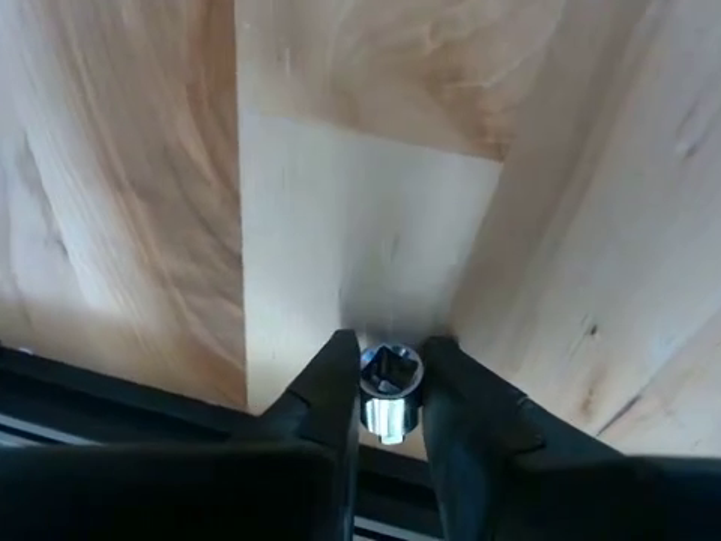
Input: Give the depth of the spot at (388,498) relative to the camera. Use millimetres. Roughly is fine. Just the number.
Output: 134
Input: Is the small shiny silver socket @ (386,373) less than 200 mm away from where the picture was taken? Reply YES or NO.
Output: YES
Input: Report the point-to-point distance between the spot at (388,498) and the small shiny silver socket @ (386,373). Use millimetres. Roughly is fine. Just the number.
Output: 55
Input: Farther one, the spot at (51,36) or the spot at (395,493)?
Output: spot at (395,493)
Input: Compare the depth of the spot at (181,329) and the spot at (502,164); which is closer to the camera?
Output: spot at (502,164)
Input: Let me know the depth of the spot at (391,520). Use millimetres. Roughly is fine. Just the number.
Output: 130
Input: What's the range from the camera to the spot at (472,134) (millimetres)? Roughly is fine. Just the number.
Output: 73
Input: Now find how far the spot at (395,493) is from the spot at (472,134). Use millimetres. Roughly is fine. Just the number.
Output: 103
